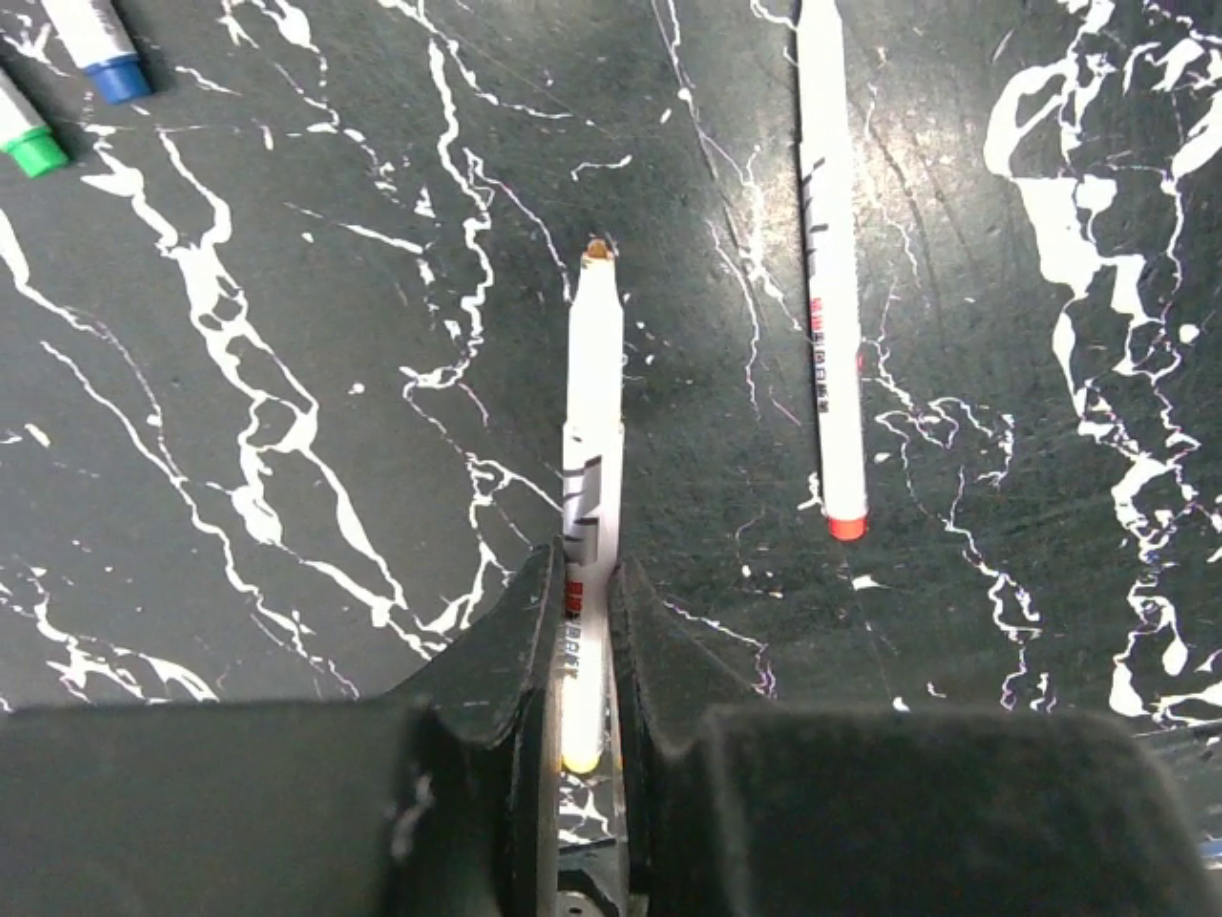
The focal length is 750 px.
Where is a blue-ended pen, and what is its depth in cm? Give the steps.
Location: (86, 42)
Edges: (72, 60), (124, 32)
Size in the image = √((124 - 72)² + (60 - 32)²) = 59 px
Physical size ≈ 1.2 cm
Distance from the camera = focal length × physical size / size in the image = 750 × 1.2 / 59 = 15.3 cm
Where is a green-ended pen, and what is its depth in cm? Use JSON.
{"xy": [27, 142], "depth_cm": 15.8}
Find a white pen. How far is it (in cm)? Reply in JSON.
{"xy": [596, 316], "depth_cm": 11.7}
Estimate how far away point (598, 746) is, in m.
0.172
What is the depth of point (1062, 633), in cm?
22.0
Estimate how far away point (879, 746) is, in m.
0.033
